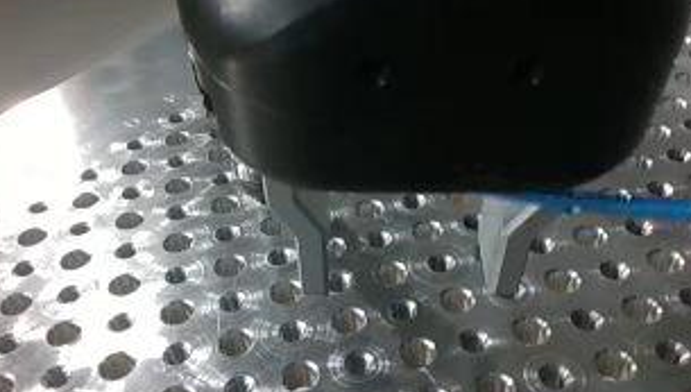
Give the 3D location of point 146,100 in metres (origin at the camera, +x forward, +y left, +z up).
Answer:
(0.269, 0.076, 0.036)

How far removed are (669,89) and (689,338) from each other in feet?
0.387

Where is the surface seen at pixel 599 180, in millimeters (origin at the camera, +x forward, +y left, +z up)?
(207, -77, 5)

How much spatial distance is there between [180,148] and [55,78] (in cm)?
171.2

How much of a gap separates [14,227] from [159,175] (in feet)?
0.150

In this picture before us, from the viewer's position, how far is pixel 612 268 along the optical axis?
0.593 feet

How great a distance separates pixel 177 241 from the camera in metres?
0.202

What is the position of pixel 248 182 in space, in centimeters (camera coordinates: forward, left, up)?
(22.2, 3.1, 0.4)

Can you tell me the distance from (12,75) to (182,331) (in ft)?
6.087

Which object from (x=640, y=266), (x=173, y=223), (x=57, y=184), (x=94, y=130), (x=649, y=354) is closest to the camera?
(x=649, y=354)

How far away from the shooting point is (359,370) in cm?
16.0

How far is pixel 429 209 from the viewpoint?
205 millimetres

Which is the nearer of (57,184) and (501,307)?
(501,307)

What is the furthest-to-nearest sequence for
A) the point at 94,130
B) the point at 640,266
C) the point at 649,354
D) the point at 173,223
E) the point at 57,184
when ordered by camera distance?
the point at 94,130
the point at 57,184
the point at 173,223
the point at 640,266
the point at 649,354

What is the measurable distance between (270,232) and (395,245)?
38 mm

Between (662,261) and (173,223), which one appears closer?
(662,261)

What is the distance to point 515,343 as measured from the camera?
0.163m

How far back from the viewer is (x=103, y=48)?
190.7cm

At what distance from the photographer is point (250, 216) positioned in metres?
0.209

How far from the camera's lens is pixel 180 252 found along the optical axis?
19.8 cm

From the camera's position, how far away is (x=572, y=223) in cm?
19.5

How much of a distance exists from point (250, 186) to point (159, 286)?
0.048 m

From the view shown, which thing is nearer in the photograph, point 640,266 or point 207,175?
point 640,266
